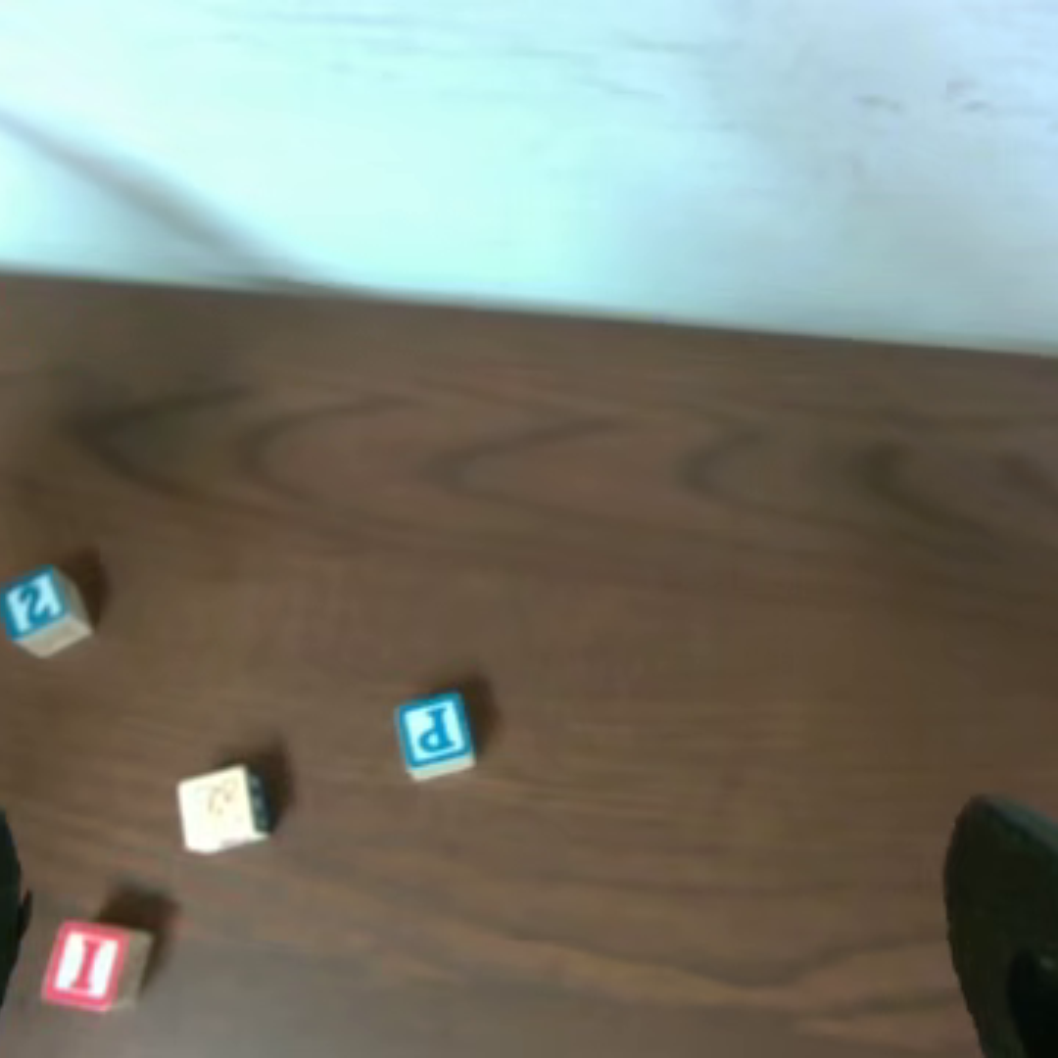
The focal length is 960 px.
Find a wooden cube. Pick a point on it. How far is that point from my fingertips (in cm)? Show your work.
Where the fingertips would meet: at (465, 874), depth ≈ 9.5 cm
Wooden cube: at (224, 797), depth ≈ 42.3 cm
Ahead = object depth - fingertip depth = 42.3 - 9.5 = 32.8 cm
Right of the fingertips ≈ -10.8 cm
Down from the fingertips ≈ 8.7 cm
Distance = √(ahead² + right² + down²) = √(32.8² + (-10.8)² + 8.7²) = 35.6 cm
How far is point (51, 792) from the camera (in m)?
0.46
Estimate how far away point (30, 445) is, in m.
0.54
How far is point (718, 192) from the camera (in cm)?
48.9
